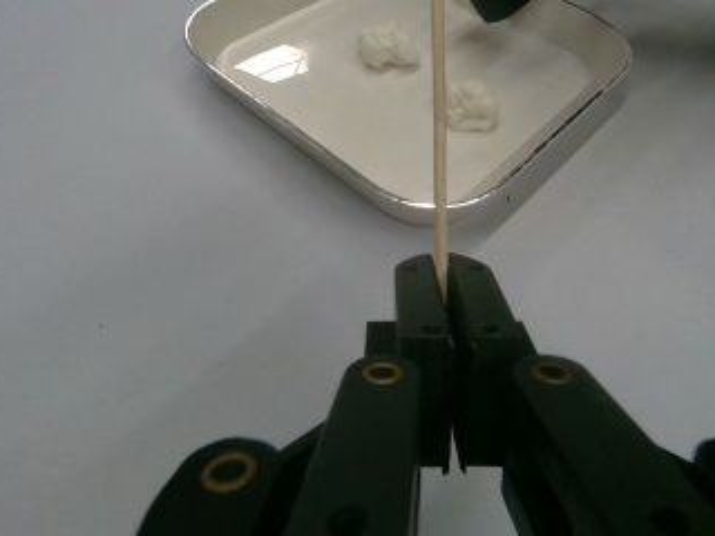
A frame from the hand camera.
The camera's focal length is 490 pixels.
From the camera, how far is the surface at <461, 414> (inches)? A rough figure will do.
Roughly 3 in
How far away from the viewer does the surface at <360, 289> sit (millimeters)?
Roughly 158 mm
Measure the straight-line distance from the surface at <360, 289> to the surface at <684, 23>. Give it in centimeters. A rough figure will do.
Roughly 24 cm
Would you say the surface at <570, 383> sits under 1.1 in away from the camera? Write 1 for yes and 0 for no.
0
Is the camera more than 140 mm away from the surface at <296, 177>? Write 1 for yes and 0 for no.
1
